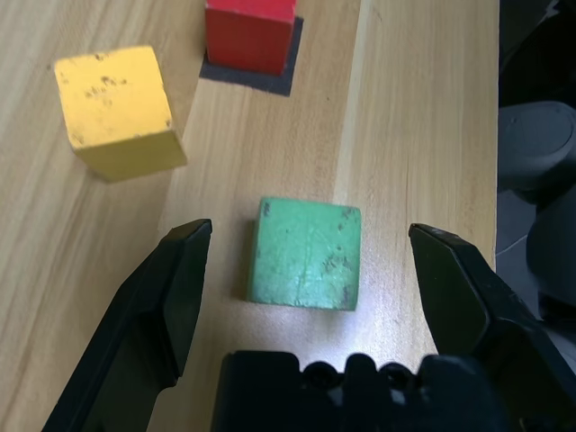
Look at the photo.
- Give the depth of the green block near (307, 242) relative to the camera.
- 5.1 in
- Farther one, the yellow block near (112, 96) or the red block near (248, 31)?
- the red block
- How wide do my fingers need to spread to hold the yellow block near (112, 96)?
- 1.5 in
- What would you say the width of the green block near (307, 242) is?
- 1.6 in
